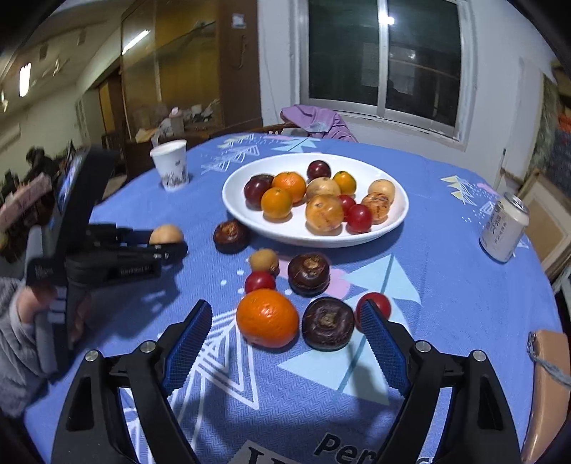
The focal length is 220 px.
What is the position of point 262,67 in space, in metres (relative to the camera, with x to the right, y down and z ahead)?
(-0.163, -1.186, 1.130)

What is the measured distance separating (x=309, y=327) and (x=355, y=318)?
0.044 meters

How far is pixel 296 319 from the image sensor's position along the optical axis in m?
0.149

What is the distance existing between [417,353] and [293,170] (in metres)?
0.360

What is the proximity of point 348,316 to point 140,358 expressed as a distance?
139 mm

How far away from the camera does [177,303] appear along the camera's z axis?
189 millimetres

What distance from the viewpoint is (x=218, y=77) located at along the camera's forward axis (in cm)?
90.2

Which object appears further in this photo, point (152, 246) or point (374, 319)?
point (152, 246)

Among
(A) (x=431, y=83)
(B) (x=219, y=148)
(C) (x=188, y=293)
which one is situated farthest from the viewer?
(A) (x=431, y=83)

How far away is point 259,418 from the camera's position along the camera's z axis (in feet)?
0.378

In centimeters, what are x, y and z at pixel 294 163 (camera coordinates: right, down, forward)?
(1.4, -14.6, 38.2)

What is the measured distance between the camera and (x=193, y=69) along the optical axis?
3.217 feet

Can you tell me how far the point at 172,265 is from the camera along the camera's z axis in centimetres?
22.7

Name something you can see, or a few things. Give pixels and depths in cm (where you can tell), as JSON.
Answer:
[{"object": "dark fruit", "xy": [327, 323], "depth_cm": 15.3}, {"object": "drink can", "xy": [503, 227]}, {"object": "tan pouch", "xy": [550, 389]}]

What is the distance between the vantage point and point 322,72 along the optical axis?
1.152 m

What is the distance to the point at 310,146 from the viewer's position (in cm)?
51.5

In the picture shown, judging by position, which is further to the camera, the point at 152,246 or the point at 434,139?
the point at 434,139

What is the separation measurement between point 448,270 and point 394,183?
0.505 feet
